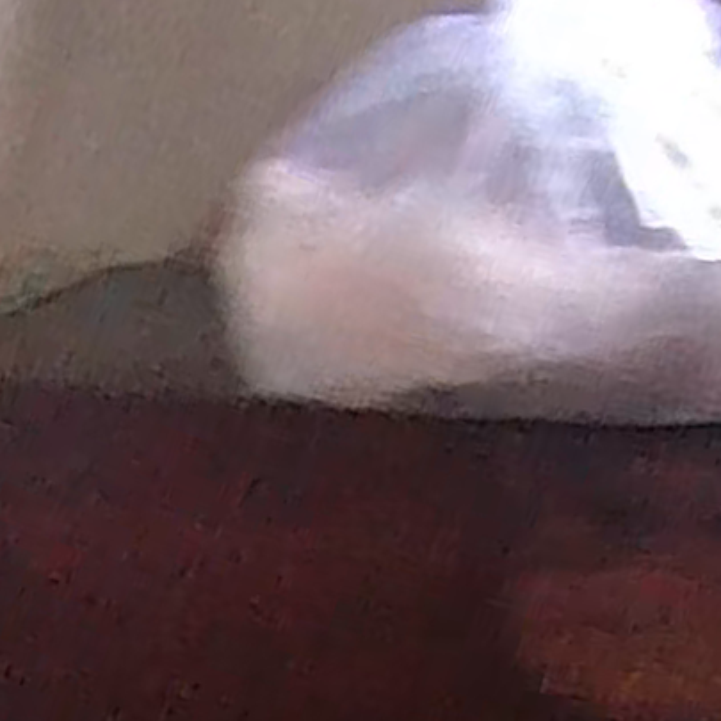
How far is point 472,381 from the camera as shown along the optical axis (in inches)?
24.88

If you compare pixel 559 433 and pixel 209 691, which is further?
pixel 209 691

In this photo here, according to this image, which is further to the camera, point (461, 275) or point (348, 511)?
point (348, 511)

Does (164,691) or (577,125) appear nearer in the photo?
(577,125)

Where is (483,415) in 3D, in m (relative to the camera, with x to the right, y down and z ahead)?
(0.060, 0.028, 0.655)

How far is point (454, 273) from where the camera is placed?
0.627 m

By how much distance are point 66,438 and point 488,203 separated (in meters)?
0.247

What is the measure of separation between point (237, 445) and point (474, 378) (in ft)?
0.433

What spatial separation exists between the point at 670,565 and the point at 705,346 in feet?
0.386

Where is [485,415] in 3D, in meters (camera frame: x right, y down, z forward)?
(0.061, 0.028, 0.655)

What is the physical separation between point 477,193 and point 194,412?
0.580ft

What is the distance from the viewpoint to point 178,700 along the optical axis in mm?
742

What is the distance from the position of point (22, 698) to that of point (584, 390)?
353mm

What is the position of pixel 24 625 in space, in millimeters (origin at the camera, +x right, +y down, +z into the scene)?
(-186, 146, 727)

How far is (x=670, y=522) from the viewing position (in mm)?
668

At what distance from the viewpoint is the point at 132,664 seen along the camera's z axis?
2.418 ft

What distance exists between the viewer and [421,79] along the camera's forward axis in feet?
2.312

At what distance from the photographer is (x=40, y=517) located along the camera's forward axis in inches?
28.02

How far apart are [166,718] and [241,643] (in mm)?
65

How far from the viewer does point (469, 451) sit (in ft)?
2.174

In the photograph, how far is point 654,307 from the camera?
0.609 metres
